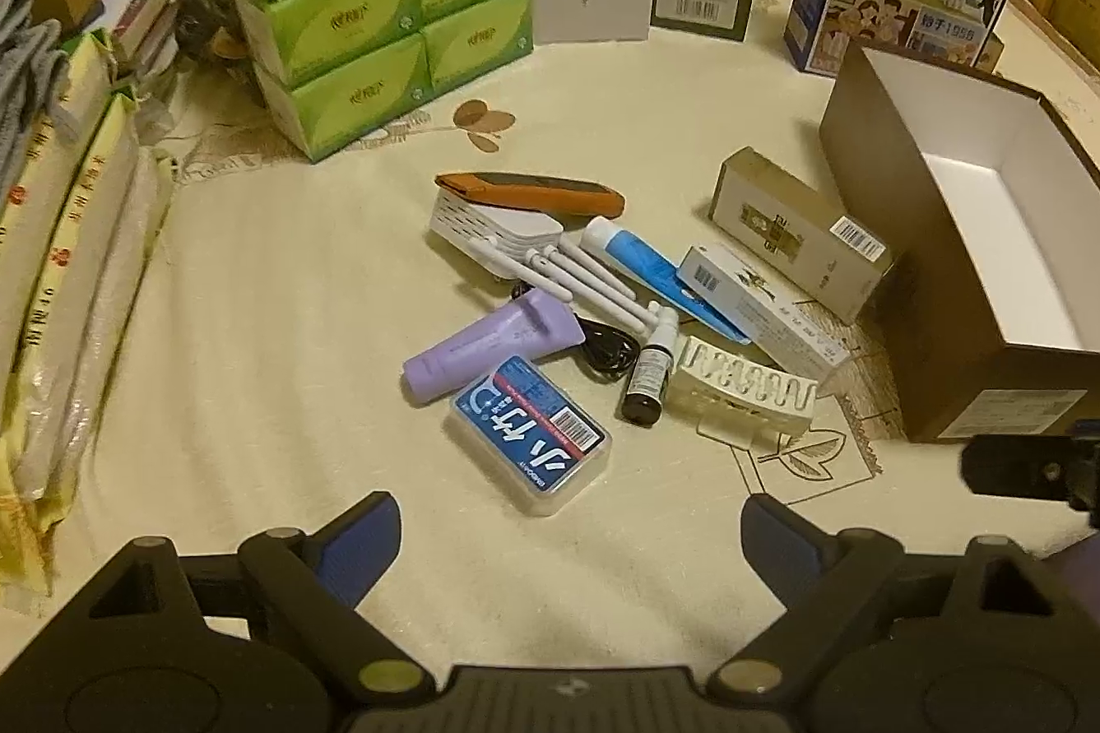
Prompt: Is the blue label located at (517, 410) nearer to the camera than the brown box located at (1024, 309), or the other way round? Answer in a sentence.
Response: I'd say the blue label.

Prompt: What's the grasp width for the blue label located at (517, 410) in inches? Answer in a sentence.
Response: I'd say 1.9 inches.

Prompt: How long is the blue label located at (517, 410) in reality in inches? Tell me briefly.
Response: About 3.0 inches.

Prompt: how far the white carton located at (745, 294) from the brown box located at (1024, 309)
[inches] Tell me briefly.
Response: Just about 11.9 inches.

